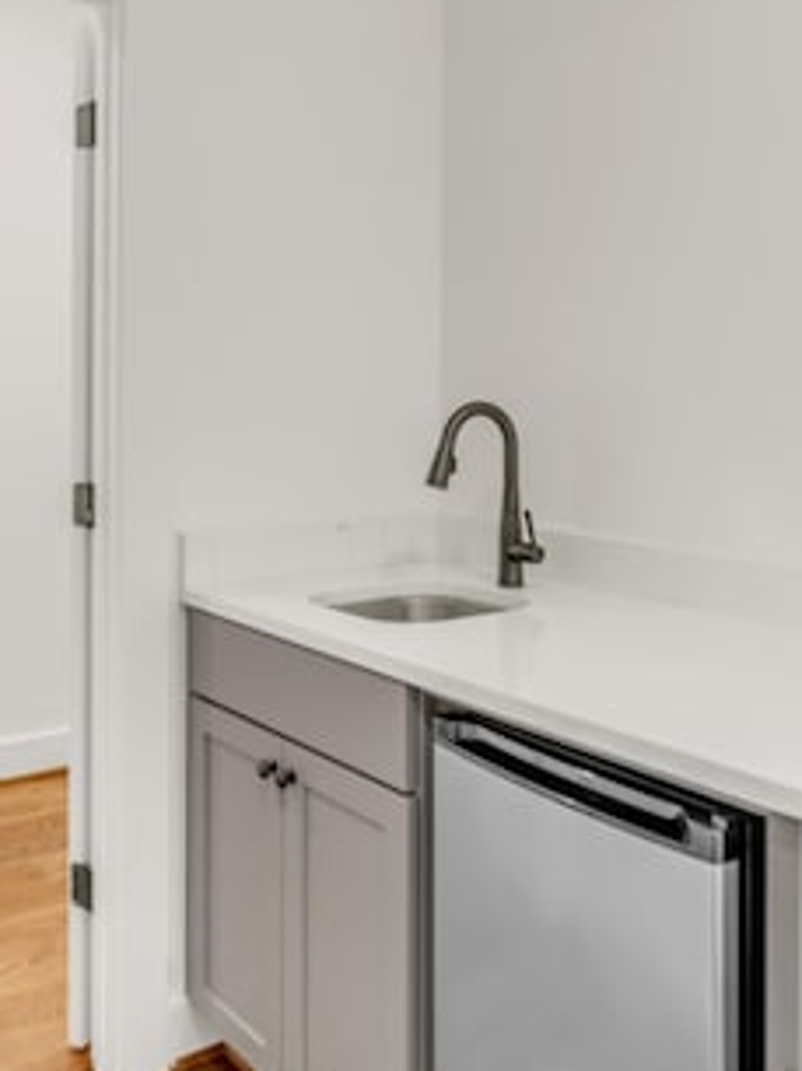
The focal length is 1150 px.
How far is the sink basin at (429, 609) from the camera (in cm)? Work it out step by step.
Opposite edges: (326, 607), (512, 607)
Physical size: about 36.2 cm
Size in pixels = 512 - 326 = 186 px
Depth = focal length * physical size / size in pixels = 1150 * 36.2 / 186 = 223.8 cm
